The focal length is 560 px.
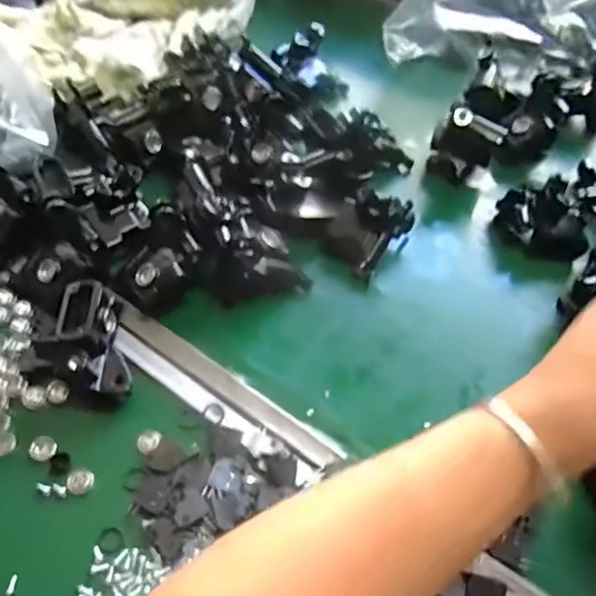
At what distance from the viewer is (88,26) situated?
0.677 m

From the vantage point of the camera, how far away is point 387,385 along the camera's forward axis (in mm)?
465

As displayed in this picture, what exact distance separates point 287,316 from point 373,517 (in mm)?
303

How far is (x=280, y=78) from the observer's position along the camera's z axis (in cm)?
65.0

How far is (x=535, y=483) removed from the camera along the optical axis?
228mm

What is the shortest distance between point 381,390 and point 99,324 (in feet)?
0.758

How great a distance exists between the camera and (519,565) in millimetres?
380

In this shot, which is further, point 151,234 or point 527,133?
point 527,133

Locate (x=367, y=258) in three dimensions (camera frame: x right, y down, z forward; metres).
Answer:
(0.064, -0.036, 0.530)

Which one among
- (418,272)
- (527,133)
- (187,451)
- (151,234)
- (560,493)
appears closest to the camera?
(560,493)

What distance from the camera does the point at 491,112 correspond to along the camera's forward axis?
2.176 ft

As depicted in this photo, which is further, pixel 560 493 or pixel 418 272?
pixel 418 272

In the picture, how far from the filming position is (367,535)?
0.742 feet

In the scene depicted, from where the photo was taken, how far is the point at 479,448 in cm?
22.7

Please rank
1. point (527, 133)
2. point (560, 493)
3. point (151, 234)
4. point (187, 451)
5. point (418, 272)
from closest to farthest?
point (560, 493)
point (187, 451)
point (151, 234)
point (418, 272)
point (527, 133)

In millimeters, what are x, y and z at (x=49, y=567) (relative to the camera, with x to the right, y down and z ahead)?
(-172, 186, 371)

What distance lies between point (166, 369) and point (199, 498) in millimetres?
117

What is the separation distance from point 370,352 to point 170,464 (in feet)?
0.637

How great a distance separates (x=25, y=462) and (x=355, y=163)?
0.406m

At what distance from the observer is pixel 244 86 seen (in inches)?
25.11

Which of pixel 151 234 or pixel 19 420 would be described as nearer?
pixel 19 420

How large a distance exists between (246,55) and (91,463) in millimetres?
464

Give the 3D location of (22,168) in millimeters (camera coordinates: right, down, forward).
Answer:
(-256, -118, 535)
